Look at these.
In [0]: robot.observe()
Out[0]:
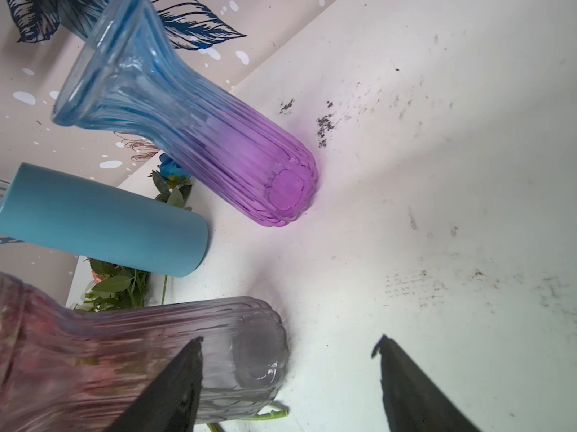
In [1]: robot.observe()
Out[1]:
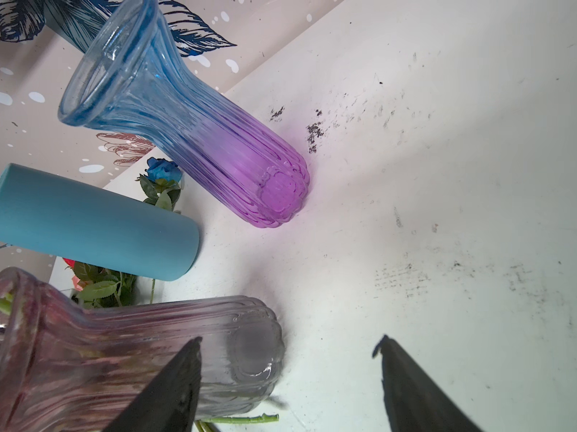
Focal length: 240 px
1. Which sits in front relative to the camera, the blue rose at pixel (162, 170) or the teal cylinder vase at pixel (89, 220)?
the teal cylinder vase
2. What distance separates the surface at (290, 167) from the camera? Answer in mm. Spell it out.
two hundred sixty-seven millimetres
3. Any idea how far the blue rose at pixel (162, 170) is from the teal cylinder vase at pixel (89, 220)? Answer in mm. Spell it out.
one hundred ninety-nine millimetres
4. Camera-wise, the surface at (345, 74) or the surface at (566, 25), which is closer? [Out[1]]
the surface at (566, 25)
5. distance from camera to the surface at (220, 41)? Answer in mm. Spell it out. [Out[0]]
four hundred forty-one millimetres
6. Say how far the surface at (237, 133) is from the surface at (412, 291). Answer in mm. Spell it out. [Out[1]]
two hundred two millimetres
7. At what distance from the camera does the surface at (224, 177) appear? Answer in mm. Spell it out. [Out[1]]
two hundred twenty-six millimetres
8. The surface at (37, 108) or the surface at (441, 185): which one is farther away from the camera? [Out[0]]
the surface at (37, 108)
